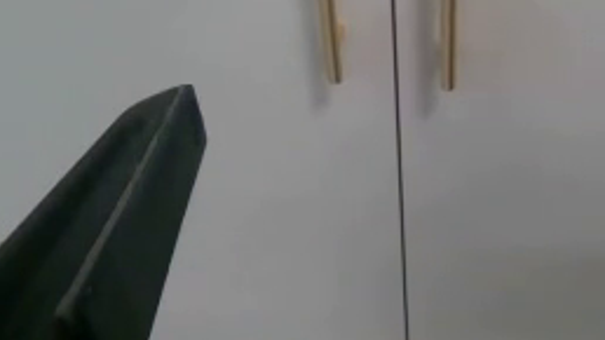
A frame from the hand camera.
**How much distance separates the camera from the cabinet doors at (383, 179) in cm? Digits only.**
61.7

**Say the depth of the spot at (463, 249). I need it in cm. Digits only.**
65.5

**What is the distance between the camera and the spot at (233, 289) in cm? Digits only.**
75.6

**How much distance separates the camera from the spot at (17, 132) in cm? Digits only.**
66.8

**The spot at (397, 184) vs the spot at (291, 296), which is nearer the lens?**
spot at (397, 184)

